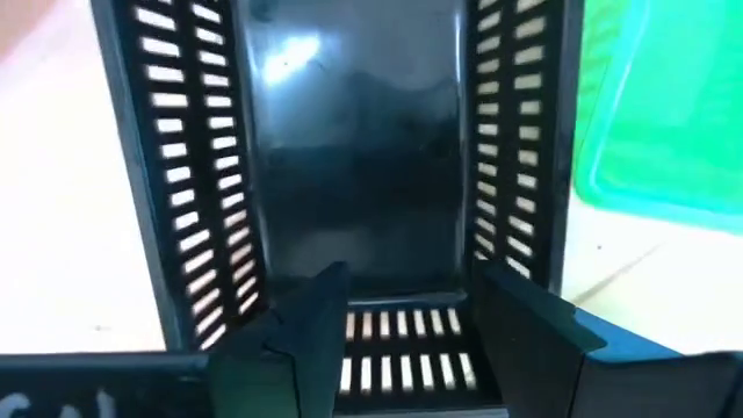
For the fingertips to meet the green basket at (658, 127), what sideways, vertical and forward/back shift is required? right by 0.100 meters, then up by 0.037 meters, then forward by 0.051 meters
